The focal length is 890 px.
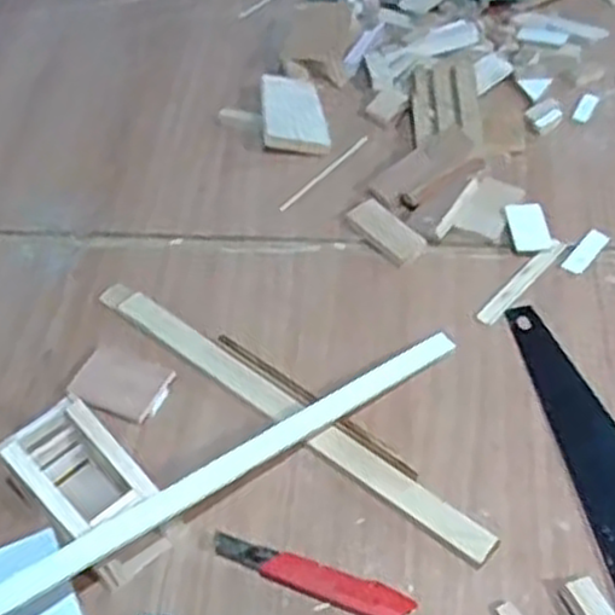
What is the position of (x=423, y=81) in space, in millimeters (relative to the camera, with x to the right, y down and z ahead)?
(152, -289, 1189)

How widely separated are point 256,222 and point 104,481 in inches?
15.05

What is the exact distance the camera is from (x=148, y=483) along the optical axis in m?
0.772

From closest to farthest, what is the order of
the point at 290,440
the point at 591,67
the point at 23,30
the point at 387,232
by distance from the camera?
the point at 290,440 < the point at 387,232 < the point at 591,67 < the point at 23,30

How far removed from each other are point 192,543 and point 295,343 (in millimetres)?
242

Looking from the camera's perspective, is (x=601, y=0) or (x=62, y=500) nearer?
(x=62, y=500)

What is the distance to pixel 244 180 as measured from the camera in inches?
44.53

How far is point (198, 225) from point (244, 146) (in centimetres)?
14.0

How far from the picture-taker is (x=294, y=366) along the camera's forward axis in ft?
3.007

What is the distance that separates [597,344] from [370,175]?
363 millimetres

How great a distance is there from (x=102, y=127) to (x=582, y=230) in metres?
0.626

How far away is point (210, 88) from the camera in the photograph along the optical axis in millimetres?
1243

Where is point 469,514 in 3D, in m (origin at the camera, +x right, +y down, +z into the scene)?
(0.148, 0.188, 0.793)

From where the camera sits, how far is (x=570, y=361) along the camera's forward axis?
903 mm

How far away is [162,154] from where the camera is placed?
1172 millimetres

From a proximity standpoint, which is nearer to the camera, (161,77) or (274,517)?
(274,517)

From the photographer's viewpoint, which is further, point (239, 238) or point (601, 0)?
point (601, 0)

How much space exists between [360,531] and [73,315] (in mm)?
410

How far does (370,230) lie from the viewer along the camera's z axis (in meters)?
1.043

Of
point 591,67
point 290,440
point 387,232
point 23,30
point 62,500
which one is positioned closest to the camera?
point 62,500

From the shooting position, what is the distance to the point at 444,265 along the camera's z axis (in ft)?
3.304

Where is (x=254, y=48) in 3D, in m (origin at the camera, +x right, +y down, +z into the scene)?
(-0.069, -0.345, 1.274)

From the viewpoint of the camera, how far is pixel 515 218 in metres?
1.033
